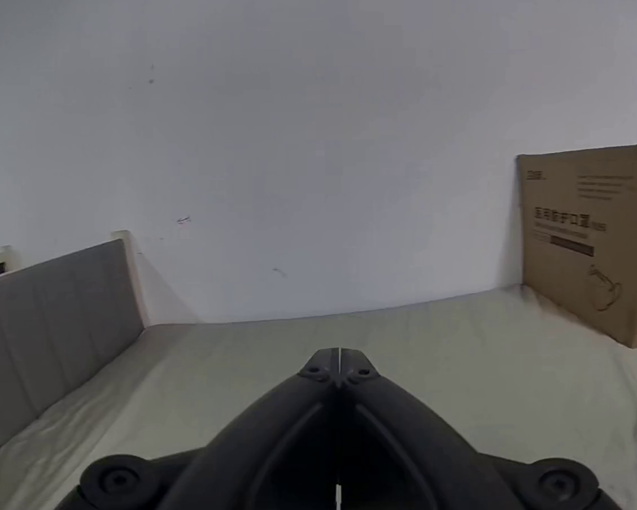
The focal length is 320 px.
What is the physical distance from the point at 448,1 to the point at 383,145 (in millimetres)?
646

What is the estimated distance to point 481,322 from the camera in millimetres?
874

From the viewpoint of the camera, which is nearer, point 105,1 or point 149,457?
point 149,457

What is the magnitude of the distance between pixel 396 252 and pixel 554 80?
0.967m

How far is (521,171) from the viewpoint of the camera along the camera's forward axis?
99.8 centimetres

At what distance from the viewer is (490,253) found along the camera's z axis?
42.97 inches

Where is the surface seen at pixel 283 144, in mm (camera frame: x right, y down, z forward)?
(-123, -369, 1036)

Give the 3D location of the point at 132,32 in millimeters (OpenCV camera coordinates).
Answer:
(-777, -858, 943)

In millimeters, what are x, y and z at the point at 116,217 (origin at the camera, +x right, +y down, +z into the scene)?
(-805, -124, 1114)

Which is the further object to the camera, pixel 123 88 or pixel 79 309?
pixel 123 88

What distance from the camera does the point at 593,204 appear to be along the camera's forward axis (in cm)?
64.0

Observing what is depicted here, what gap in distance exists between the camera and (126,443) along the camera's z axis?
52.6 centimetres

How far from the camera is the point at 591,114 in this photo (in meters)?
0.929

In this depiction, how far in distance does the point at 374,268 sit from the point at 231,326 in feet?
1.811

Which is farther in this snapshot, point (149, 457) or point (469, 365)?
point (469, 365)

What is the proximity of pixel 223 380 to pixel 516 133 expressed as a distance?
1.264 m

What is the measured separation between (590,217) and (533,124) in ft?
1.677

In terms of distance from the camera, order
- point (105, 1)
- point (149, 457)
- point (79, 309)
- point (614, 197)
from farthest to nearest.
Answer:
point (105, 1) > point (79, 309) > point (614, 197) > point (149, 457)

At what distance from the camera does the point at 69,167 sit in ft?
3.511

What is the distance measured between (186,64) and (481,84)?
109.5cm

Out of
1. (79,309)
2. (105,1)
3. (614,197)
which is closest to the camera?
(614,197)

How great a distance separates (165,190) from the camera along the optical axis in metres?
1.087

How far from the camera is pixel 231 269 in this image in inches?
44.93
